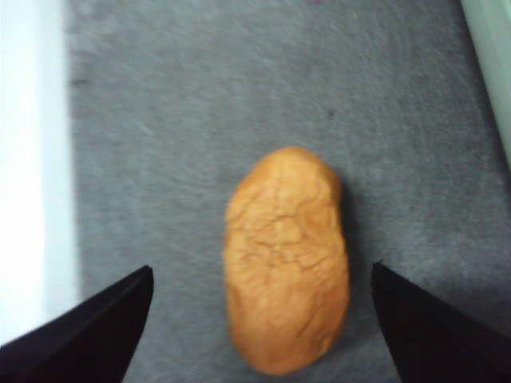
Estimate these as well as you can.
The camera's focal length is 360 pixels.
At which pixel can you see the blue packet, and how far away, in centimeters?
no blue packet visible

